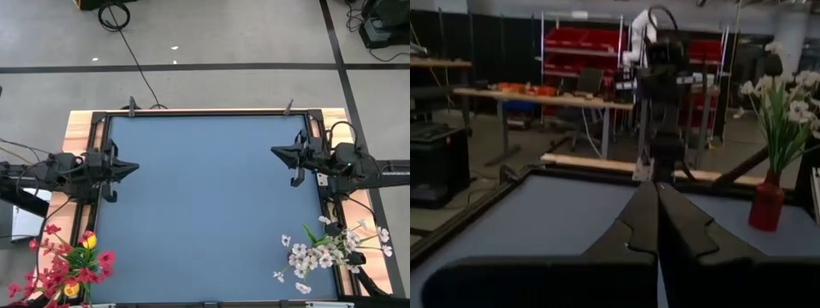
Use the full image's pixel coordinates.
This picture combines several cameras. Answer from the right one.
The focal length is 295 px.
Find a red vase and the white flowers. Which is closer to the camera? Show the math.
Red vase: at (766, 207), depth ≈ 61.5 cm
White flowers: at (796, 110), depth ≈ 49.6 cm
Compare the depths: 49.6 < 61.5
Answer: white flowers
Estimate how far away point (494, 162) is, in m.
3.110
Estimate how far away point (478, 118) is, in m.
4.834
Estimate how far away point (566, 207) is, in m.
0.655
